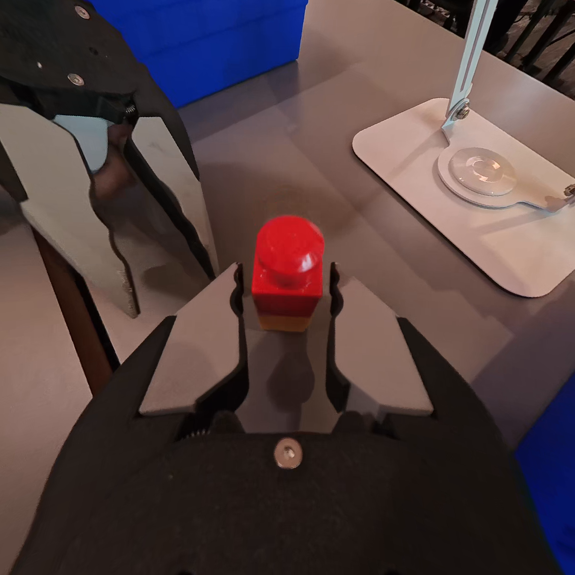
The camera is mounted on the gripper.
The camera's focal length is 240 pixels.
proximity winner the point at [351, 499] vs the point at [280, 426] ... the point at [351, 499]
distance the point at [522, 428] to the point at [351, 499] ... 19 centimetres
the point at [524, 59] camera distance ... 160 centimetres
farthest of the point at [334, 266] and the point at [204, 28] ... the point at [204, 28]
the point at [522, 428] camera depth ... 15 centimetres
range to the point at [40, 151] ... 10 centimetres
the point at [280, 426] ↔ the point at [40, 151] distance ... 18 centimetres
